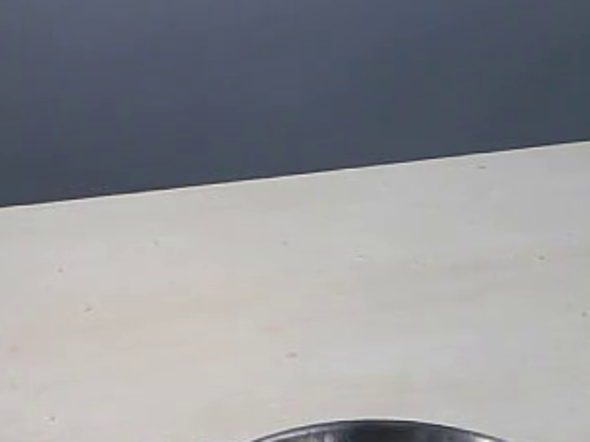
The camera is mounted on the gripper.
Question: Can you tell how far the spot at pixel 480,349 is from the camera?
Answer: 20.0 in

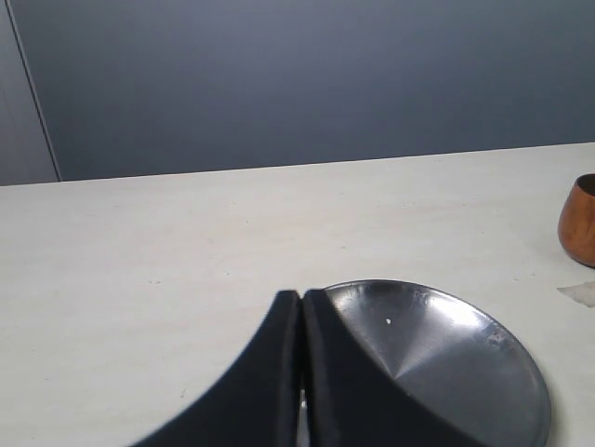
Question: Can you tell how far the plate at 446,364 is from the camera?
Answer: 13.6 in

